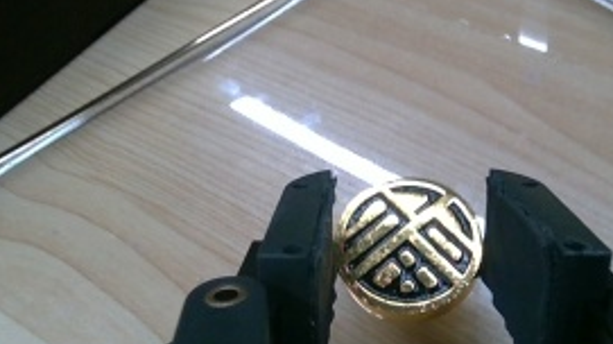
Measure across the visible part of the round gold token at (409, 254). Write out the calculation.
True size ≈ 2.5 cm
Opposite edges: (406, 179), (413, 312)
Apparent size = √((413 - 406)² + (312 - 179)²) = 133 px
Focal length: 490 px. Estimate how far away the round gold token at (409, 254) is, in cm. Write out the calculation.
Distance = focal length × true size / apparent size = 490 × 2.5 / 133 = 9.2 cm
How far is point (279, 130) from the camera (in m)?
0.17
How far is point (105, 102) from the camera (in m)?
0.18
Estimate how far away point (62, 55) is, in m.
0.19
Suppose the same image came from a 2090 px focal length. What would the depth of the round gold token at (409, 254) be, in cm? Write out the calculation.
Distance = focal length × true size / apparent size = 2090 × 2.5 / 133 = 39.3 cm
